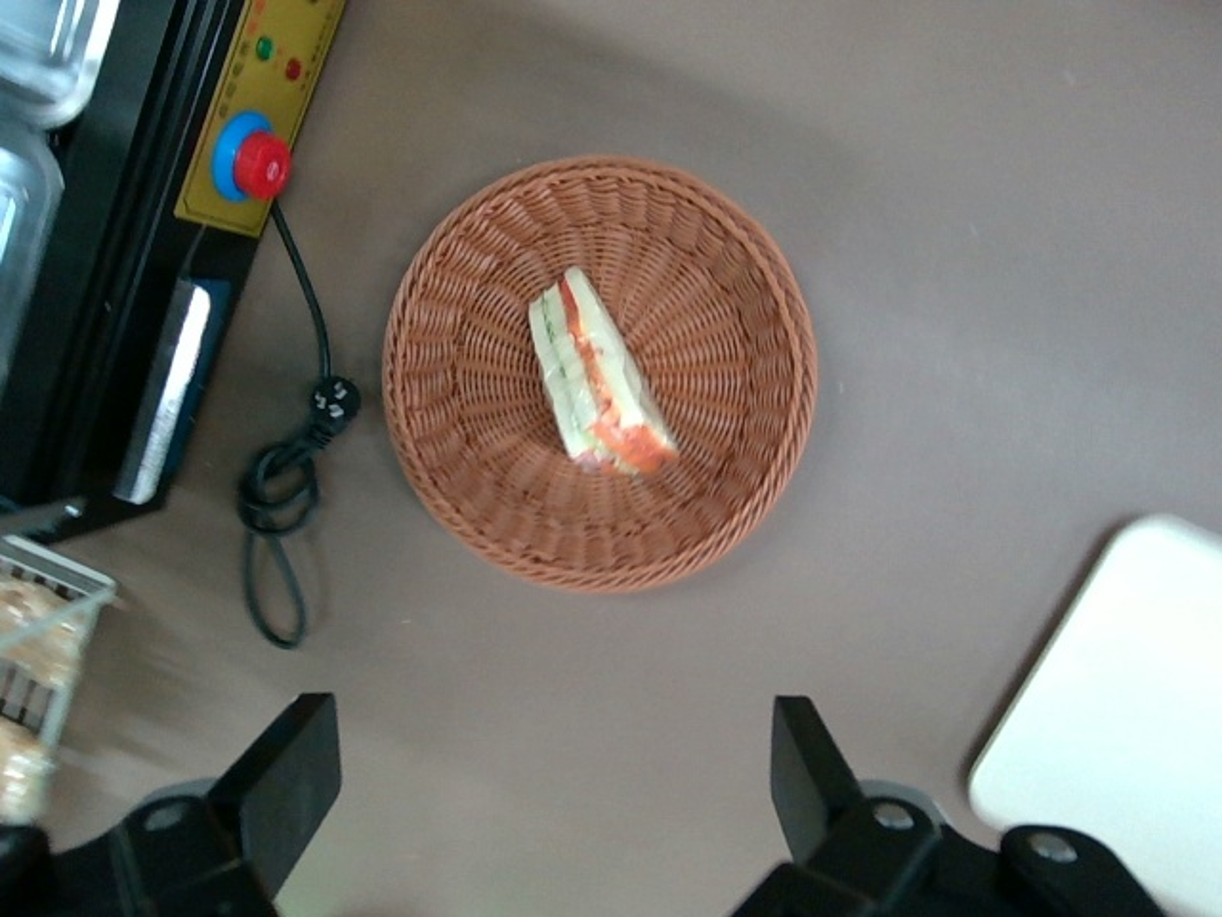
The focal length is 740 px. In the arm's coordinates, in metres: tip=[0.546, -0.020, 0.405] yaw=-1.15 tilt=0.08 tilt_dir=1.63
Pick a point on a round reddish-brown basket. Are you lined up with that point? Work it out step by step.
Round reddish-brown basket: at (736, 327)
Going straight down, the gripper lands at: (638, 465)
Offset right in the picture ≈ 0.070 m
Offset up in the picture ≈ 0.100 m
Picture right, in the arm's axes = (cos(yaw), sin(yaw)) = (cos(-1.15), sin(-1.15)) = (0.408, -0.913)
Picture up, in the arm's axes = (-sin(yaw), cos(yaw)) = (0.913, 0.408)
Move = offset right × picture right + offset up × picture up = 0.070 × (0.408, -0.913) + 0.100 × (0.913, 0.408) = (0.120, -0.023) m
New position = tip + move = (0.546, -0.020) + (0.120, -0.023) = (0.666, -0.043) m
Distance to move = √(0.120² + (-0.023)²) = 0.122 m
Lined up (within 0.02 m)? 0.122 ≥ 0.02, so no
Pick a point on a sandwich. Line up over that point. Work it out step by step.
Sandwich: at (596, 375)
Going straight down, the gripper lands at: (638, 465)
Offset right in the picture ≈ -0.020 m
Offset up in the picture ≈ 0.068 m
Picture right, in the arm's axes = (cos(yaw), sin(yaw)) = (cos(-1.15), sin(-1.15)) = (0.408, -0.913)
Picture up, in the arm's axes = (-sin(yaw), cos(yaw)) = (0.913, 0.408)
Move = offset right × picture right + offset up × picture up = -0.020 × (0.408, -0.913) + 0.068 × (0.913, 0.408) = (0.054, 0.046) m
New position = tip + move = (0.546, -0.020) + (0.054, 0.046) = (0.600, 0.026) m
Distance to move = √(0.054² + 0.046²) = 0.071 m
Lined up already (within 0.02 m)? 0.071 ≥ 0.02, so no
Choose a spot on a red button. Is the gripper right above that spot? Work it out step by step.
Red button: at (247, 157)
Going straight down, the gripper lands at: (638, 465)
Offset right in the picture ≈ -0.240 m
Offset up in the picture ≈ 0.206 m
Picture right, in the arm's axes = (cos(yaw), sin(yaw)) = (cos(-1.15), sin(-1.15)) = (0.408, -0.913)
Picture up, in the arm's axes = (-sin(yaw), cos(yaw)) = (0.913, 0.408)
Move = offset right × picture right + offset up × picture up = -0.240 × (0.408, -0.913) + 0.206 × (0.913, 0.408) = (0.090, 0.303) m
New position = tip + move = (0.546, -0.020) + (0.090, 0.303) = (0.636, 0.283) m
Distance to move = √(0.090² + 0.303²) = 0.316 m
Lined up (within 0.02 m)? 0.316 ≥ 0.02, so no
